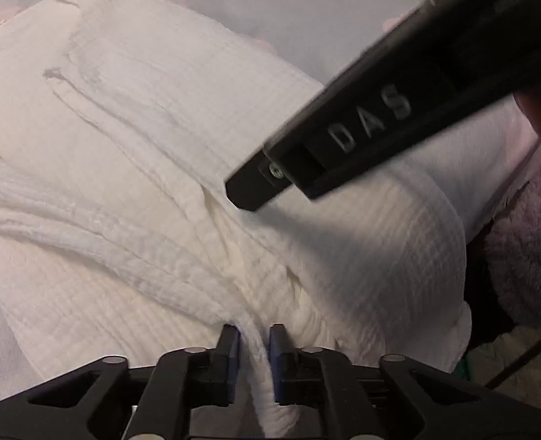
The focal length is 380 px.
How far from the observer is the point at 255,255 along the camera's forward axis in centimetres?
15.3

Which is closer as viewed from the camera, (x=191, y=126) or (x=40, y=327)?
(x=40, y=327)

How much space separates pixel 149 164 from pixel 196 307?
79 mm

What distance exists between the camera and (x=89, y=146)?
0.198 m

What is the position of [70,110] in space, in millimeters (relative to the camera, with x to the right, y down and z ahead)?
(-132, -75, 217)

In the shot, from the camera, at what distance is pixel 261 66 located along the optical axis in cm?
21.9

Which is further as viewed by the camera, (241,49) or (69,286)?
(241,49)

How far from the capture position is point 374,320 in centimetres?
14.3

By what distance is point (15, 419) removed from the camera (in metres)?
0.055

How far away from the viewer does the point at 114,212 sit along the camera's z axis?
0.573ft

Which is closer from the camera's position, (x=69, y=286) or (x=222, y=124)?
(x=69, y=286)

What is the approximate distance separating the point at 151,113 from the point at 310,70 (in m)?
0.124

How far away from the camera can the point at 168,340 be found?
0.460 feet

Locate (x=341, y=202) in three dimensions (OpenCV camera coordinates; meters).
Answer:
(0.031, -0.008, 0.163)

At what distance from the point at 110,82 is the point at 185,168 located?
96mm

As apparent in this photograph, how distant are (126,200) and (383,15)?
0.949ft

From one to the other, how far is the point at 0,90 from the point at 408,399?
0.357 metres

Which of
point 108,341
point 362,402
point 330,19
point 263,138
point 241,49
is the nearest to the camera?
point 362,402

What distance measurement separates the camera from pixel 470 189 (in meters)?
0.214

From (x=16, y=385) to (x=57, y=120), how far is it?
16.6 cm

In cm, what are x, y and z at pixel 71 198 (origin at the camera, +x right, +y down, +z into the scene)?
(-9.6, -1.1, 16.4)

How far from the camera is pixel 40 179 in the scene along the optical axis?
19.0 cm

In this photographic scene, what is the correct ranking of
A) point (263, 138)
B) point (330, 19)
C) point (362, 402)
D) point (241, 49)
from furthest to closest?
point (330, 19) → point (241, 49) → point (263, 138) → point (362, 402)
